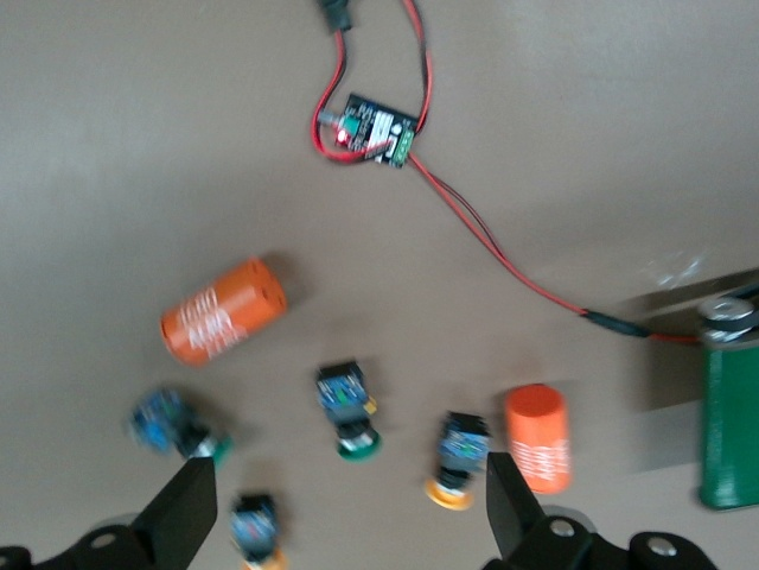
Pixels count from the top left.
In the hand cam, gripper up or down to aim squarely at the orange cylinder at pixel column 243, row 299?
up
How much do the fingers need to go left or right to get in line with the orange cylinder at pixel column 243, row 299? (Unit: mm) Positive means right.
-85
